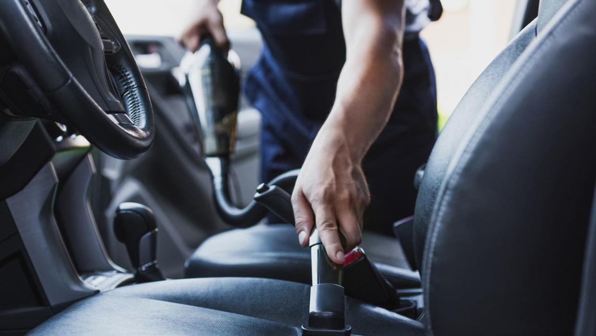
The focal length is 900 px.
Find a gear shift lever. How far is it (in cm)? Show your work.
Location: (139, 239)
Opposite edges: (128, 203), (150, 281)
Span in pixels = √((150 − 128)² + (281 − 203)²) = 81 px
Real span ≈ 14.8 cm
Distance from the camera = focal length × real span ÷ span in pixels = 900 × 14.8 ÷ 81 = 164.4 cm
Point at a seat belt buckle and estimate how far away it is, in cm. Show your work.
Location: (367, 281)
Opposite edges: (345, 255), (392, 308)
Span in pixels = √((392 − 345)² + (308 − 255)²) = 71 px
Real span ≈ 11.5 cm
Distance from the camera = focal length × real span ÷ span in pixels = 900 × 11.5 ÷ 71 = 145.8 cm
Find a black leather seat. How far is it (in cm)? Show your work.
Location: (286, 256)
Opposite edges: (195, 253), (416, 273)
Span in pixels = √((416 − 195)² + (273 − 253)²) = 222 px
Real span ≈ 43.7 cm
Distance from the camera = focal length × real span ÷ span in pixels = 900 × 43.7 ÷ 222 = 177.2 cm
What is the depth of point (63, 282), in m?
1.520
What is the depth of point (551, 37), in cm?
113.0
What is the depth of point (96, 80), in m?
1.289
